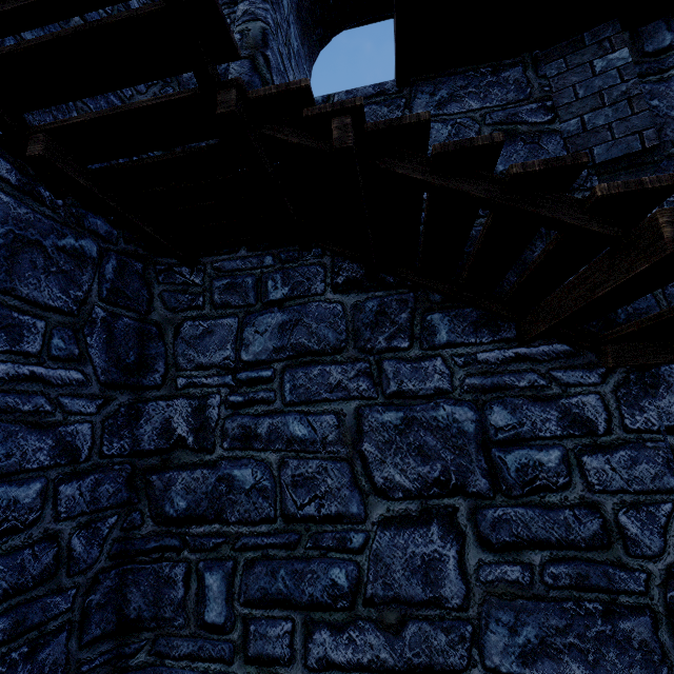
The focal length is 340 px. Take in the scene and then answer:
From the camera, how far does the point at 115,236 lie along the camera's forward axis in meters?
3.53

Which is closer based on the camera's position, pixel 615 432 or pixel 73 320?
pixel 615 432

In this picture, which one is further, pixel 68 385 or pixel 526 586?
pixel 68 385

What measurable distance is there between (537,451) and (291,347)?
7.77 feet

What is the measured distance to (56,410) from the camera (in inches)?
108

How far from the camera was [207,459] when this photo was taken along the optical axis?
3.30m

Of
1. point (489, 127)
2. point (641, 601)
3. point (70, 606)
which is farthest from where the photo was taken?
point (489, 127)

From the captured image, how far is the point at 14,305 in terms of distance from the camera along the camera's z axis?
2518mm

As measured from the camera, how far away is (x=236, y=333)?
355cm

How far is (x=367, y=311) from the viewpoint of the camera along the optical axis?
3.34 m

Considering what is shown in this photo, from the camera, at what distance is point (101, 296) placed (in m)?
3.29

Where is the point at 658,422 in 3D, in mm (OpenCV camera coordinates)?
(2562, 683, 2684)

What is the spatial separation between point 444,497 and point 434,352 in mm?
1247

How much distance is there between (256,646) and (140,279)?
12.0ft

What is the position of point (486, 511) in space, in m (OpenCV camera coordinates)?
(1.22, 1.43, 2.77)

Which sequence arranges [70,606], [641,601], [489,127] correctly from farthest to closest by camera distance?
[489,127], [70,606], [641,601]

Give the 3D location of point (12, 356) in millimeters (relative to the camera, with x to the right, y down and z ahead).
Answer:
(-2382, 143, 2471)

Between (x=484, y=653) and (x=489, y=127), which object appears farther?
(x=489, y=127)

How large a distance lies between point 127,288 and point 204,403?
149cm

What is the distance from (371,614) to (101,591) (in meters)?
2.33

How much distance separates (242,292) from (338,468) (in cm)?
205

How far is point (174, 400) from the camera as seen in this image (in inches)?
138

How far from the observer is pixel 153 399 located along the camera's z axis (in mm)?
3488
